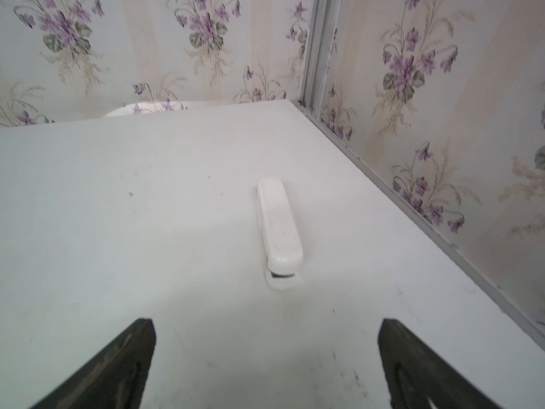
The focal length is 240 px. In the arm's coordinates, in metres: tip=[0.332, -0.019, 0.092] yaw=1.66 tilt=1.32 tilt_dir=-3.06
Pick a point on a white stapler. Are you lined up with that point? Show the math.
White stapler: at (278, 225)
Where the gripper would land if it went straight down: (255, 391)
Offset right in the picture ≈ 0.016 m
Offset up in the picture ≈ 0.098 m
Picture right, in the arm's axes = (cos(yaw), sin(yaw)) = (cos(1.66), sin(1.66)) = (-0.089, 0.996)
Picture up, in the arm's axes = (-sin(yaw), cos(yaw)) = (-0.996, -0.089)
Move = offset right × picture right + offset up × picture up = 0.016 × (-0.089, 0.996) + 0.098 × (-0.996, -0.089) = (-0.099, 0.007) m
Target = tip + move = (0.332, -0.019) + (-0.099, 0.007) = (0.233, -0.012) m
Length of the move = √((-0.099)² + 0.007²) = 0.099 m
Lined up (within 0.02 m)? 0.099 ≥ 0.02, so no
